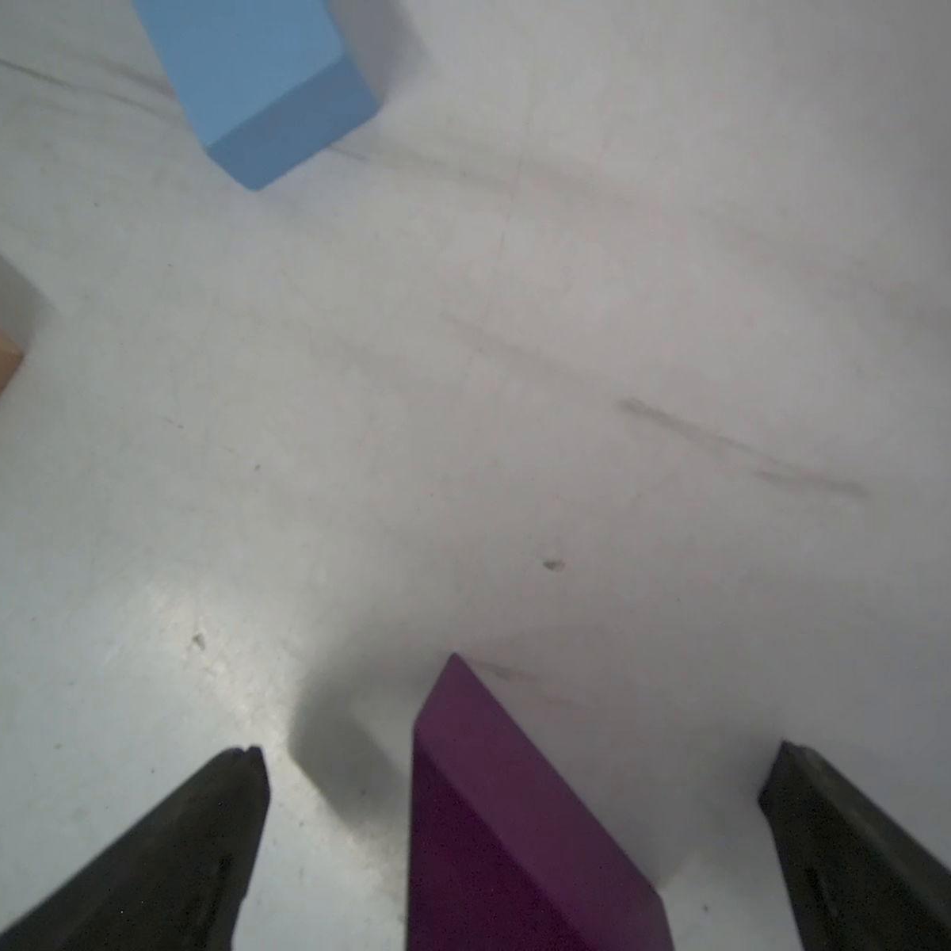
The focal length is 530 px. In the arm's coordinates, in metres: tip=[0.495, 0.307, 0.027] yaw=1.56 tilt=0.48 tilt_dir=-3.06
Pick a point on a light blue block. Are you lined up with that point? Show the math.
Light blue block: at (273, 93)
Going straight down, the gripper lands at: (524, 779)
Gap right in the image ≈ -0.042 m
Gap up in the image ≈ 0.110 m
Image right, in the arm's axes = (cos(yaw), sin(yaw)) = (cos(1.56), sin(1.56)) = (0.011, 1.000)
Image up, in the arm's axes = (-sin(yaw), cos(yaw)) = (-1.000, 0.011)
Move = gap right * image right + gap up * image up = -0.042 * (0.011, 1.000) + 0.110 * (-1.000, 0.011) = (-0.110, -0.041) m
Target = tip + move = (0.495, 0.307) + (-0.110, -0.041) = (0.385, 0.266) m
Length of the move = sqrt((-0.110)^2 + (-0.041)^2) = 0.117 m
Lined up (within 0.02 m)? 0.117 >= 0.02, so no
